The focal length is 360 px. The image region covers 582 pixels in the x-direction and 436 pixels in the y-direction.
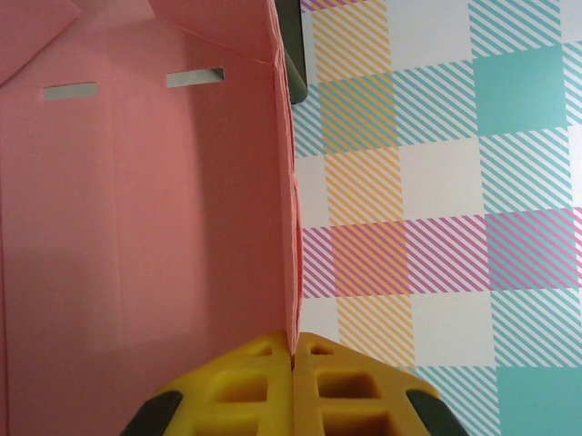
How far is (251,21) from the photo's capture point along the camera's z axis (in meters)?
0.111

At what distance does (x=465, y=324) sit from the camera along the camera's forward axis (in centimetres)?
40.0

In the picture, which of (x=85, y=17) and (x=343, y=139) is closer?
(x=85, y=17)

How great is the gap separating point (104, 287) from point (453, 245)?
14.48 inches

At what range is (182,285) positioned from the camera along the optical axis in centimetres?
13.4

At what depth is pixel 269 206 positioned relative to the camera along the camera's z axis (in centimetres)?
12.9

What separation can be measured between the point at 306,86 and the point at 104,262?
324 mm

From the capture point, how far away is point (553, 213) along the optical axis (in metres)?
0.376

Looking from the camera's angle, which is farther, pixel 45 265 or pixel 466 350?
pixel 466 350

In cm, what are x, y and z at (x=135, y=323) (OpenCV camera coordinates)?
(-5.8, 4.0, 13.6)

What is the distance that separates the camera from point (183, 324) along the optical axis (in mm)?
133

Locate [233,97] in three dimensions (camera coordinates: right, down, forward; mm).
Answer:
(-19, -44, 128)

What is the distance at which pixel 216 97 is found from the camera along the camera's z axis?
5.08 inches

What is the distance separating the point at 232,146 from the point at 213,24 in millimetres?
41

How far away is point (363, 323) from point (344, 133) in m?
0.228

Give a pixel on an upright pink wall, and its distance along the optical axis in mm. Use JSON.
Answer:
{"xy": [136, 227], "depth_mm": 135}

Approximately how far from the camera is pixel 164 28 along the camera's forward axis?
0.128 metres
